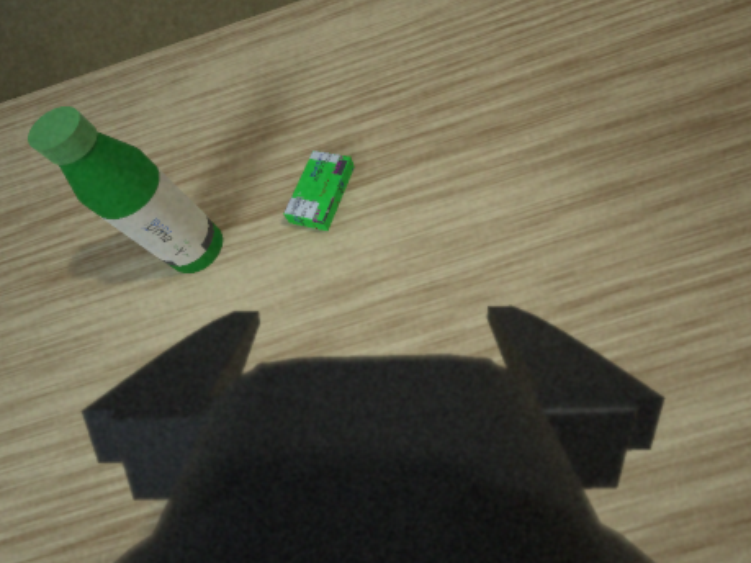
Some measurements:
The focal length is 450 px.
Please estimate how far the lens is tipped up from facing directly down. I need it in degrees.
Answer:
25°
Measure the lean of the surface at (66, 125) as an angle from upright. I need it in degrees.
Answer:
89°
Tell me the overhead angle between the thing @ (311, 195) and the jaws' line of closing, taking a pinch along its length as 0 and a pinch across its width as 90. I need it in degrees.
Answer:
70°
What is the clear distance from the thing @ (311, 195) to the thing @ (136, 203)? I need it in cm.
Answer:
5.6 cm
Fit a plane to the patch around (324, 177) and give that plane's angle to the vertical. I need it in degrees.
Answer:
90°
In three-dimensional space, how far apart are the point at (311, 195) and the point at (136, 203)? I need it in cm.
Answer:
12.1 cm
